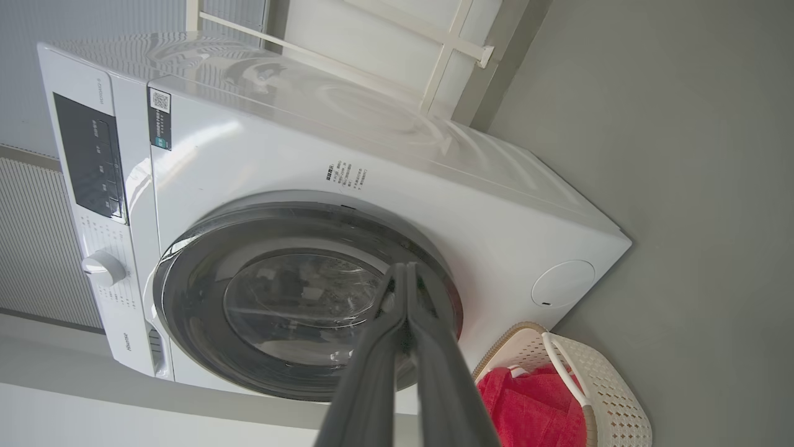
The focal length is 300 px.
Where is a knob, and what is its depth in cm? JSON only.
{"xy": [106, 272], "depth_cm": 42.0}
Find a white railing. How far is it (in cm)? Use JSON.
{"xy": [445, 36], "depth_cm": 90.5}
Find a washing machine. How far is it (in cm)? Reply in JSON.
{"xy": [265, 182], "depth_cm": 36.1}
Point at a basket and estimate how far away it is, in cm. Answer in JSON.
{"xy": [616, 419], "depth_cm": 33.1}
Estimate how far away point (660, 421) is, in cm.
35.4
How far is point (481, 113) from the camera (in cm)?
94.9
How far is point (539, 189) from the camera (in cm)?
47.7
